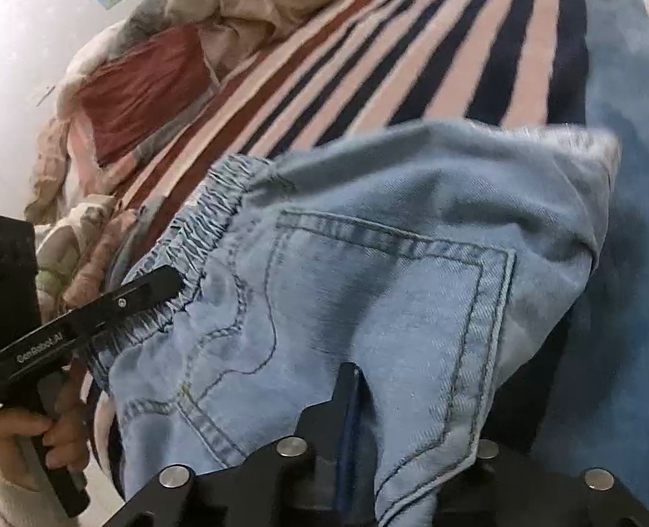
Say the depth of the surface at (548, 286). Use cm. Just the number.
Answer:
9.8
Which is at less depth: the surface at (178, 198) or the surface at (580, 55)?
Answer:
surface at (580, 55)
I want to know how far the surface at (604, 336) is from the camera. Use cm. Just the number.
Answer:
12.2
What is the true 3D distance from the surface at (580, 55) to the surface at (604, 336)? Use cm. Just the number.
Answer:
24.7
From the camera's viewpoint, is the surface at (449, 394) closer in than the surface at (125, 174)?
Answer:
Yes.
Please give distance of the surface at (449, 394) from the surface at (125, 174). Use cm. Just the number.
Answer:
75.0
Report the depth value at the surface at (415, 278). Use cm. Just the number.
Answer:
12.0
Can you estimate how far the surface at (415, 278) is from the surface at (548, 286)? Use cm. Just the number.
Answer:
4.3
